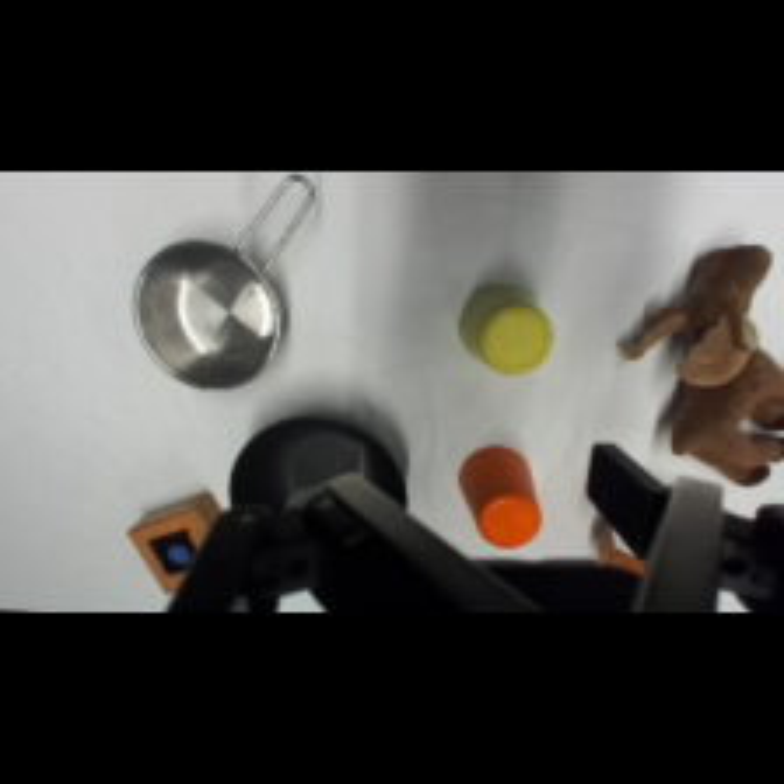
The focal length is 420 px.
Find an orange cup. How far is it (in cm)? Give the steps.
Position in the image: (495, 484)
Opposite edges: (485, 449), (517, 545)
Span in the image = √((517 - 485)² + (545 - 449)²) = 101 px
True span ≈ 9.7 cm
Depth = focal length · true span / span in the image = 420 · 9.7 / 101 = 40.3 cm
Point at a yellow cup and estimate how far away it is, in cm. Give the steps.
Position in the image: (502, 327)
Opposite edges: (477, 358), (529, 306)
Span in the image = √((529 - 477)² + (358 - 306)²) = 74 px
True span ≈ 5.7 cm
Depth = focal length · true span / span in the image = 420 · 5.7 / 74 = 32.4 cm
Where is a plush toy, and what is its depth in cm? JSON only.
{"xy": [729, 379], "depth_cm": 36.8}
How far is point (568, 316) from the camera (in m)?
0.410
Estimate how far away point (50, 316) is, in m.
0.436
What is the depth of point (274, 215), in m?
0.396
